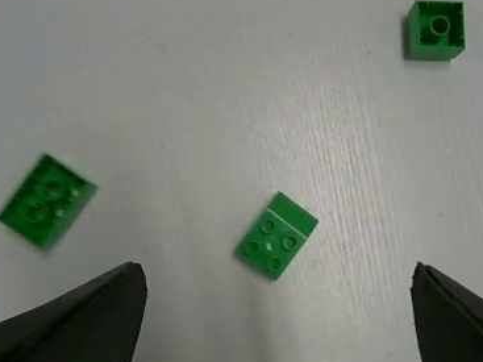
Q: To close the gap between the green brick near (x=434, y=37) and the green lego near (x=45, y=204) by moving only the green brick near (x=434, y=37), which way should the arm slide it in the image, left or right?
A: Left.
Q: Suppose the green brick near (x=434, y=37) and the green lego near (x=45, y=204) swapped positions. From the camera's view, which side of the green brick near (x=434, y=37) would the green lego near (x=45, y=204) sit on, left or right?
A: Right.
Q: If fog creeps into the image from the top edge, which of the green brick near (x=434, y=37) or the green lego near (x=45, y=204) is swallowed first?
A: The green brick.
